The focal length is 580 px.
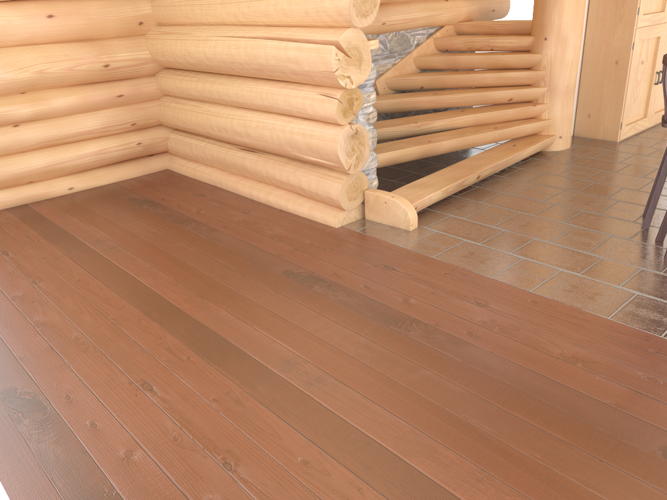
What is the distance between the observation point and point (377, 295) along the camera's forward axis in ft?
12.8

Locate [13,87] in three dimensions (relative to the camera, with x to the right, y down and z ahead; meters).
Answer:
(-3.18, -1.62, 5.75)

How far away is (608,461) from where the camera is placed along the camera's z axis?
2.46 metres

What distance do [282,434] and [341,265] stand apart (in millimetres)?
1835

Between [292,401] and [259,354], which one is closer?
[292,401]

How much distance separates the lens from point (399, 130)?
6094 mm

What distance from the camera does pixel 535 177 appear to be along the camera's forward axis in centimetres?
606

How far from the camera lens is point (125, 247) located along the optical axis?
4.91 m

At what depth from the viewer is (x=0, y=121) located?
228 inches

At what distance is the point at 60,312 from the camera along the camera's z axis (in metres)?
3.92

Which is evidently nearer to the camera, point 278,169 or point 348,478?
point 348,478

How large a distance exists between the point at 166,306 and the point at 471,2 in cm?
567

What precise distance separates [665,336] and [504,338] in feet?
2.94

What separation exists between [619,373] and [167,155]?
5761mm

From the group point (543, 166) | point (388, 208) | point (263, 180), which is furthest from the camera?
point (543, 166)

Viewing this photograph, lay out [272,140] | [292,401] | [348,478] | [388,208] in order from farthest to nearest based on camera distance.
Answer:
[272,140]
[388,208]
[292,401]
[348,478]

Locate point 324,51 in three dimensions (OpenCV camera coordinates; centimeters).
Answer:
(-7, -154, 448)

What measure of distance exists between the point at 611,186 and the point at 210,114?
13.5 ft

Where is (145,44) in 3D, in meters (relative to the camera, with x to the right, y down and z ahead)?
(-2.12, -2.32, 6.52)

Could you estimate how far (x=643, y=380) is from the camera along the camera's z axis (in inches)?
116

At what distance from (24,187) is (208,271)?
3012 mm

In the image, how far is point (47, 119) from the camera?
612 centimetres

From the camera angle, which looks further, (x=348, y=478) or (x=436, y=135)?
(x=436, y=135)
